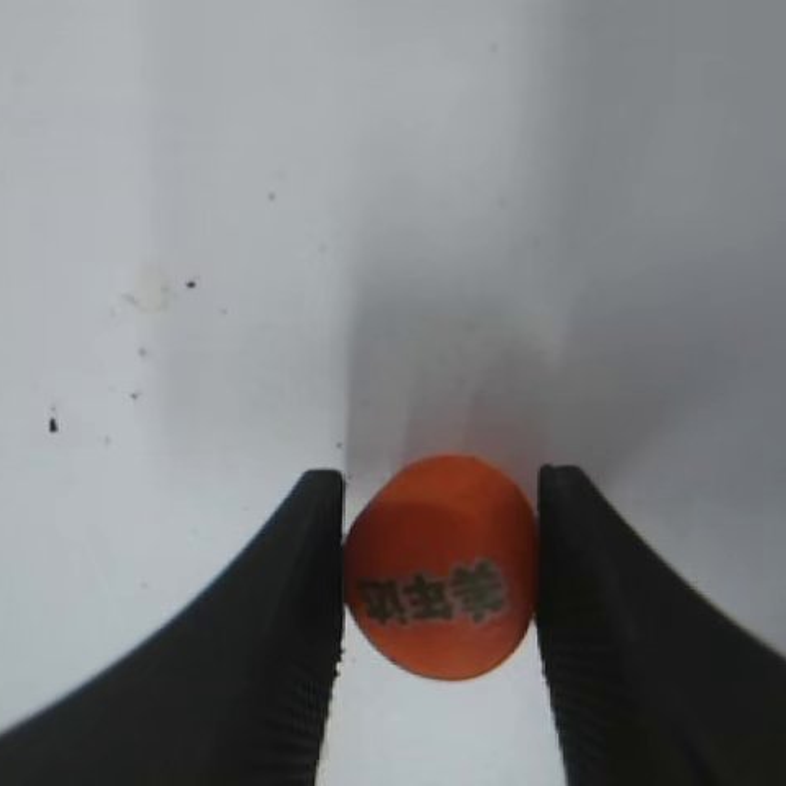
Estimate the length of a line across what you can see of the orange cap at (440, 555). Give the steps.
True size: about 3.2 cm
Endpoints: (440, 456), (440, 680)
Apparent size = 680 - 456 = 224 px
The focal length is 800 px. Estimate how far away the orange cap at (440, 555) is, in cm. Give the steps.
Distance = focal length * true size / apparent size = 800 * 3.2 / 224 = 11.4 cm
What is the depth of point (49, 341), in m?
0.14
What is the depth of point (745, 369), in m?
0.12
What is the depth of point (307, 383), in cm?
13.0
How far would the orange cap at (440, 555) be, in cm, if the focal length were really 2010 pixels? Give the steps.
Distance = focal length * true size / apparent size = 2010 * 3.2 / 224 = 28.7 cm
